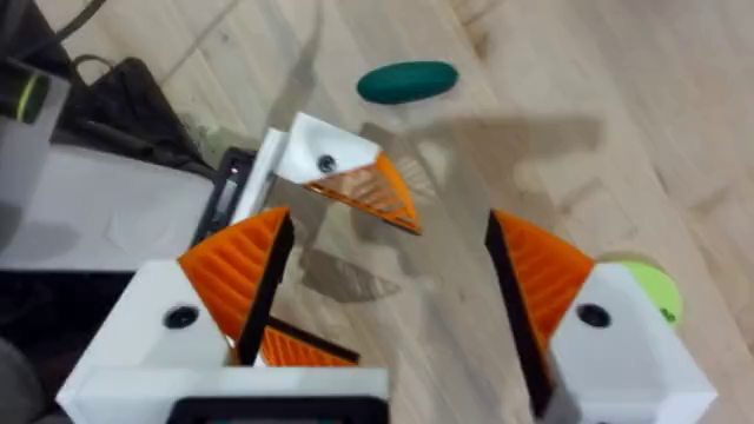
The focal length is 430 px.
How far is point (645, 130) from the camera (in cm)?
38.1
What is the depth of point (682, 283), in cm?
40.0
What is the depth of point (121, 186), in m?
0.206
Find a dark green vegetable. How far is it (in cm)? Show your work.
Location: (407, 81)
Edges: (357, 90), (457, 73)
Apparent size = √((457 − 357)² + (90 − 73)²) = 101 px
Actual size ≈ 9.3 cm
Depth = focal length × actual size ÷ apparent size = 430 × 9.3 ÷ 101 = 39.6 cm
